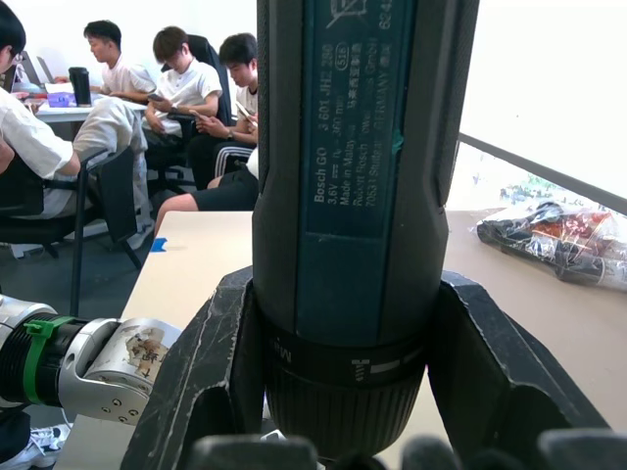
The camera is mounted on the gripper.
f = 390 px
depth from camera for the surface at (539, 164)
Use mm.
955 mm.
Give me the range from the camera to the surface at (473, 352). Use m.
0.063 m.
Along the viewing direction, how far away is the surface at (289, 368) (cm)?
7.5 cm.
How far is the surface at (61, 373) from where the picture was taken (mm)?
229 mm.
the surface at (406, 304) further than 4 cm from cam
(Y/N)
Y.
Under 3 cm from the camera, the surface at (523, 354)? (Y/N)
N.
